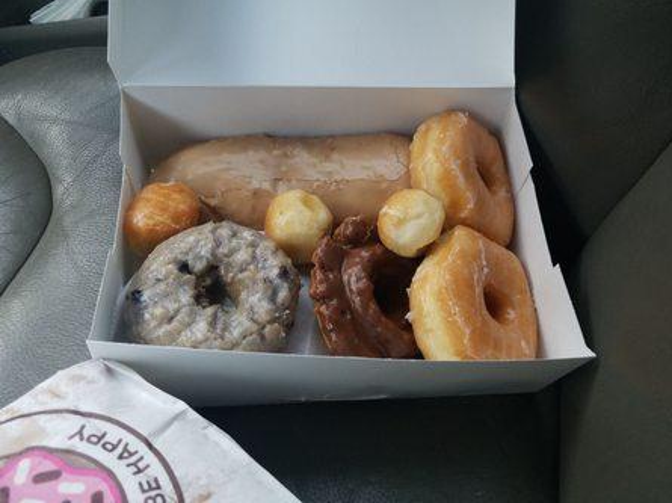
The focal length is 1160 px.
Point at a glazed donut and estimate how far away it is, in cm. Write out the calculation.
Location: (213, 292)
Endpoints: (126, 299), (298, 284)
Size in the image = √((298 − 126)² + (299 − 284)²) = 173 px
Real size ≈ 8.7 cm
Distance from the camera = focal length × real size / size in the image = 1160 × 8.7 / 173 = 58.3 cm
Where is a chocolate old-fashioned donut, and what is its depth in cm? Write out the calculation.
Location: (361, 295)
Endpoints: (340, 225), (381, 357)
Size in the image = √((381 − 340)² + (357 − 225)²) = 138 px
Real size ≈ 7.1 cm
Distance from the camera = focal length × real size / size in the image = 1160 × 7.1 / 138 = 59.7 cm
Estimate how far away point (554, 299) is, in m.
0.60
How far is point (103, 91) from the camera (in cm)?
71.5
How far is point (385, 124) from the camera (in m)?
0.68
